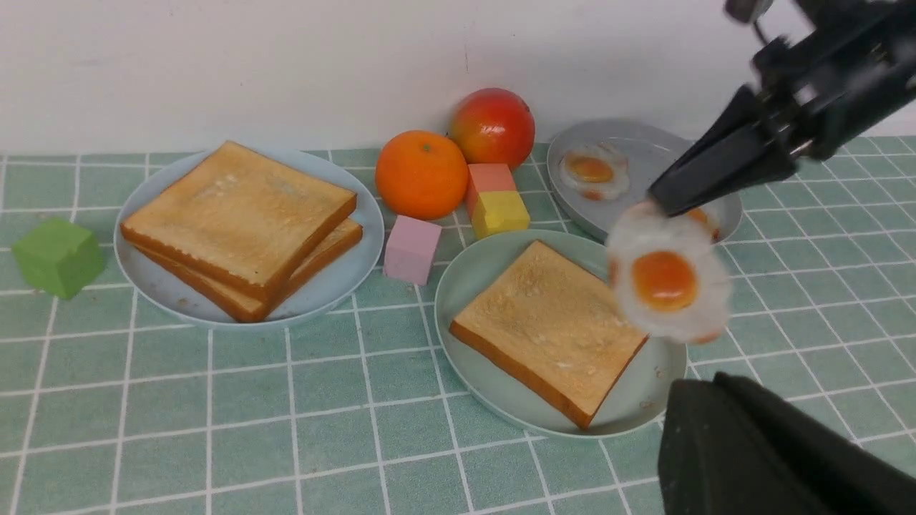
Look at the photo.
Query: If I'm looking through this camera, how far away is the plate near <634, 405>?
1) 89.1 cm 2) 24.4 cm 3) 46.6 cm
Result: 3
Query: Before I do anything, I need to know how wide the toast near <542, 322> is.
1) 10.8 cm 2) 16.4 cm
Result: 1
